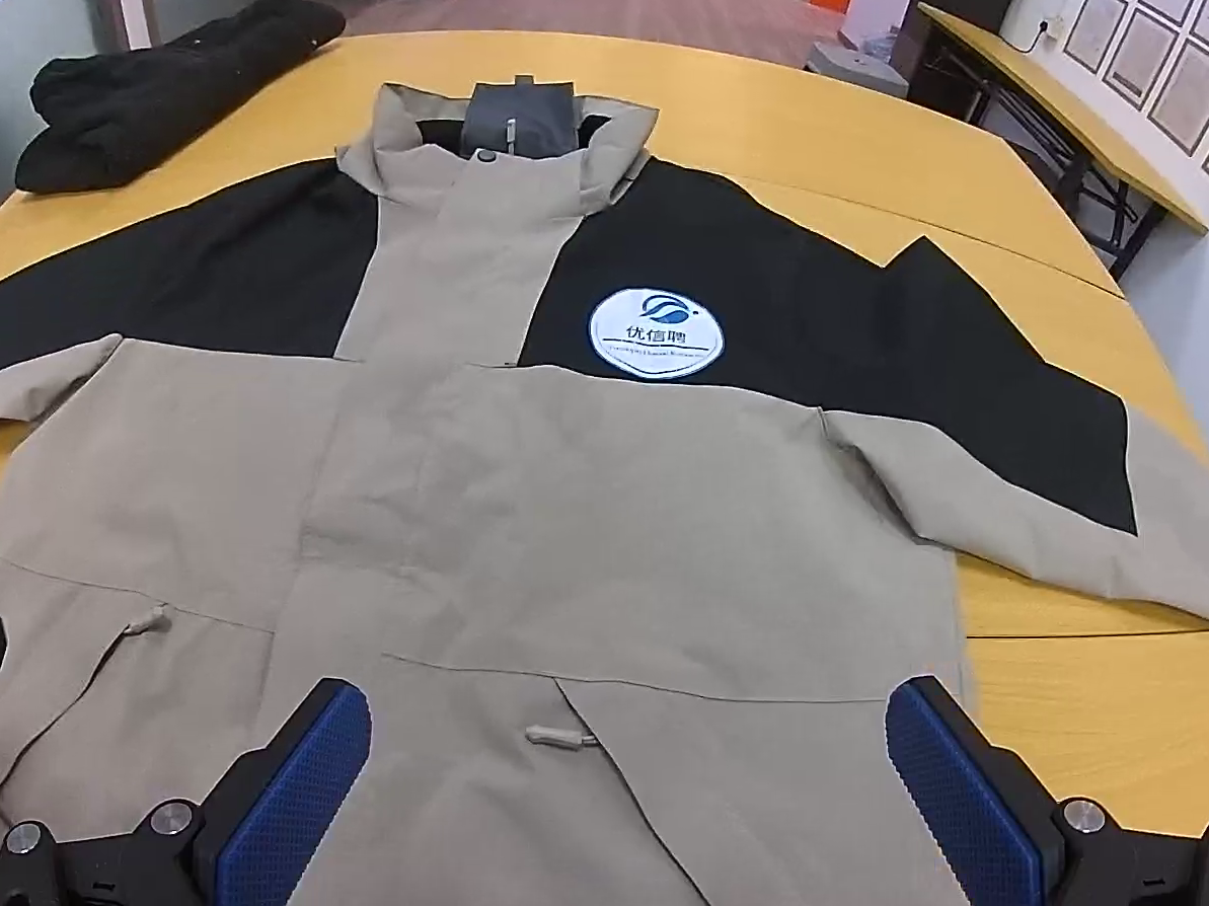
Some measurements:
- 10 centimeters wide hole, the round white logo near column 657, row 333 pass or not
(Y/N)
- Y
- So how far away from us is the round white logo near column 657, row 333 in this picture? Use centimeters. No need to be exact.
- 34 centimeters
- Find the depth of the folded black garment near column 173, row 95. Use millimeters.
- 421 millimeters
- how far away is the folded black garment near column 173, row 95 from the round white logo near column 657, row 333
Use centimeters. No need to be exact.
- 61 centimeters
